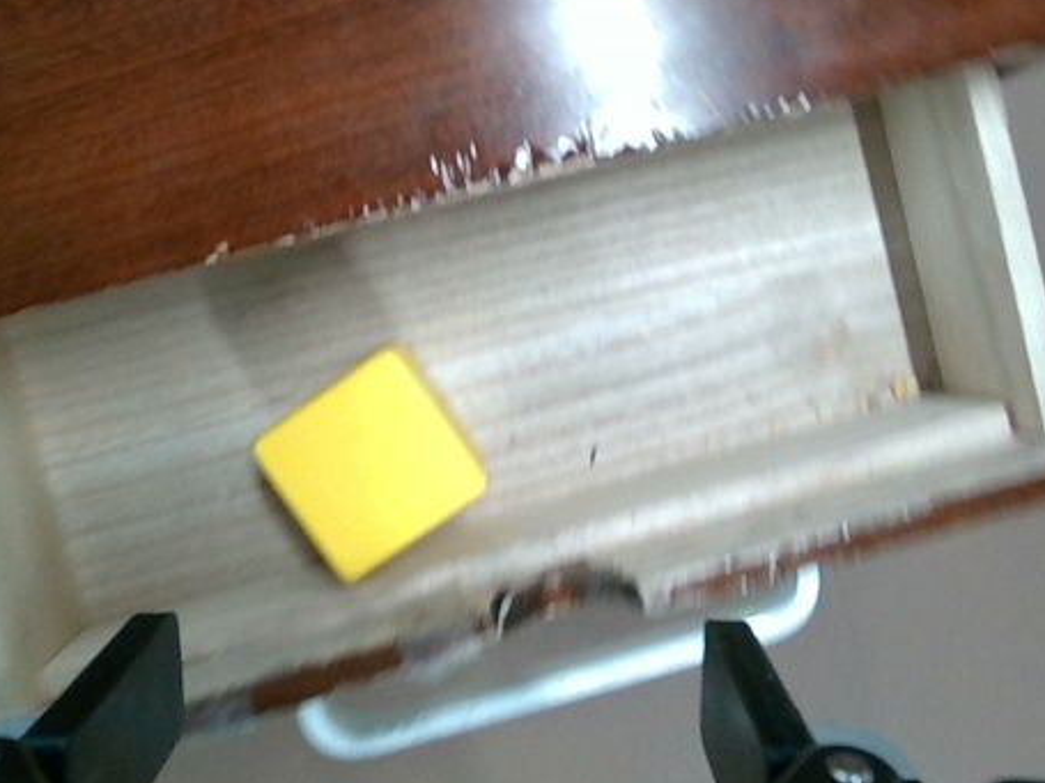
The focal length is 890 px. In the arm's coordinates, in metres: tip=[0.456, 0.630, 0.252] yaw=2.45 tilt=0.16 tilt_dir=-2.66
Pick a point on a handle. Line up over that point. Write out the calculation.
Handle: pixel (398, 715)
Spot straight below the gripper: (448, 515)
Offset right in the image: about -0.015 m
Offset up in the image: about -0.058 m
Image right, in the arm's axes = (cos(yaw), sin(yaw)) = (cos(2.45), sin(2.45)) = (-0.770, 0.638)
Image up, in the arm's axes = (-sin(yaw), cos(yaw)) = (-0.638, -0.770)
Move = offset right * image right + offset up * image up = -0.015 * (-0.770, 0.638) + (-0.058) * (-0.638, -0.770) = (0.049, 0.035) m
New position = tip + move = (0.456, 0.630) + (0.049, 0.035) = (0.505, 0.665) m
Distance to move = sqrt(0.049^2 + 0.035^2) = 0.060 m
Lined up already (within 0.02 m)? 0.060 >= 0.02, so no
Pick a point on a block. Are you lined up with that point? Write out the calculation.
Block: pixel (373, 464)
Spot straight below the gripper: (448, 515)
Offset right in the image: about -0.021 m
Offset up in the image: about 0.022 m
Image right, in the arm's axes = (cos(yaw), sin(yaw)) = (cos(2.45), sin(2.45)) = (-0.770, 0.638)
Image up, in the arm's axes = (-sin(yaw), cos(yaw)) = (-0.638, -0.770)
Move = offset right * image right + offset up * image up = -0.021 * (-0.770, 0.638) + 0.022 * (-0.638, -0.770) = (0.002, -0.030) m
New position = tip + move = (0.456, 0.630) + (0.002, -0.030) = (0.458, 0.600) m
Distance to move = sqrt(0.002^2 + (-0.030)^2) = 0.030 m
Lined up (within 0.02 m)? 0.030 >= 0.02, so no
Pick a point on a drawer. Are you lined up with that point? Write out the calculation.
Drawer: pixel (756, 350)
Spot straight below the gripper: (448, 515)
Offset right in the image: about 0.106 m
Offset up in the image: about 0.051 m
Image right, in the arm's axes = (cos(yaw), sin(yaw)) = (cos(2.45), sin(2.45)) = (-0.770, 0.638)
Image up, in the arm's axes = (-sin(yaw), cos(yaw)) = (-0.638, -0.770)
Move = offset right * image right + offset up * image up = 0.106 * (-0.770, 0.638) + 0.051 * (-0.638, -0.770) = (-0.114, 0.028) m
New position = tip + move = (0.456, 0.630) + (-0.114, 0.028) = (0.342, 0.658) m
Distance to move = sqrt((-0.114)^2 + 0.028^2) = 0.117 m
Lined up (within 0.02 m)? 0.117 >= 0.02, so no
